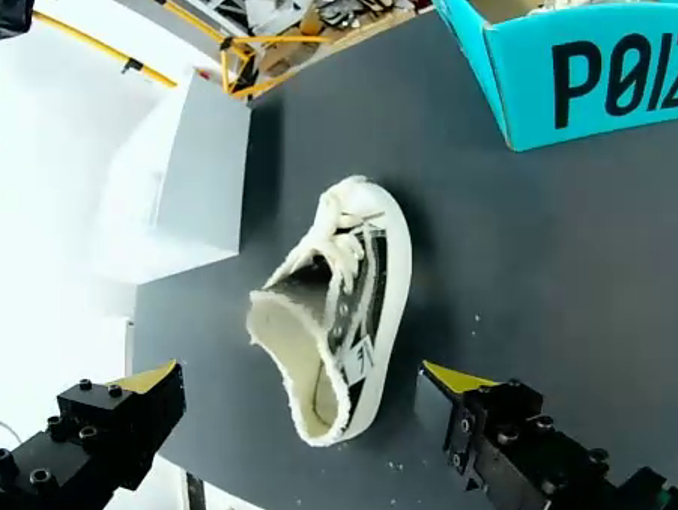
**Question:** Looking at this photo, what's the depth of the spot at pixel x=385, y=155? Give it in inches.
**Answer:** 14.0 inches

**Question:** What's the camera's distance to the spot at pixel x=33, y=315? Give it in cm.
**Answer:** 89.8 centimeters

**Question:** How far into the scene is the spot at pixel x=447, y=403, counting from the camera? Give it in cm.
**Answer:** 8.8 centimeters

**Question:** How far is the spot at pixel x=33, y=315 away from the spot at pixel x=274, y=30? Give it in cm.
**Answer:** 236.6 centimeters

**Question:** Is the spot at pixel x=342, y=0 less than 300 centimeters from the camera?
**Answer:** yes

